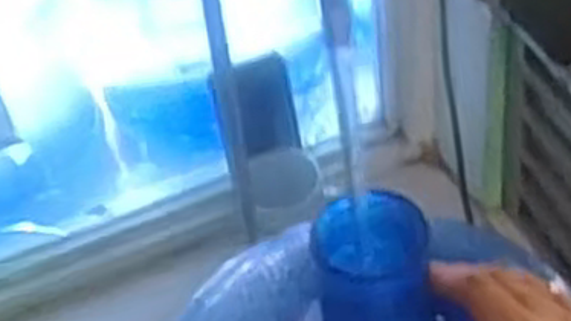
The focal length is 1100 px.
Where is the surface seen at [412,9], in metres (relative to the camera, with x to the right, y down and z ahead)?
(0.119, -0.140, 1.016)

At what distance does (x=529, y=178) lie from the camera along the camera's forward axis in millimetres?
1009

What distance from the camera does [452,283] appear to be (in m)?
0.518

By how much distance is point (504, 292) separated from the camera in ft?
1.667

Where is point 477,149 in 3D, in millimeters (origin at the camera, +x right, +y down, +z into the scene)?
(176, -10, 1004)

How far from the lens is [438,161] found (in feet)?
3.785

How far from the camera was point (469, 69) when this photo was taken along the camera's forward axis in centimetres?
96.8

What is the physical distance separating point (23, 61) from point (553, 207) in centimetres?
51.4

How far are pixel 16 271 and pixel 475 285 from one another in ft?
2.169

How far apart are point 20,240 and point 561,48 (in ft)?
1.812

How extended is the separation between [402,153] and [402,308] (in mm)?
668

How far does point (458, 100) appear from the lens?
98.8 centimetres

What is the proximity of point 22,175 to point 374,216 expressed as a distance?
64.5 centimetres

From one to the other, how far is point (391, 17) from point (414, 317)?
1.884 ft

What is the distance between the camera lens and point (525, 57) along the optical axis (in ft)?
2.962

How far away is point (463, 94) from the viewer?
98.1 cm

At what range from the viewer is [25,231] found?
3.529ft

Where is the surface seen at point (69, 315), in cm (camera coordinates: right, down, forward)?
(-20.6, 14.8, 107.9)
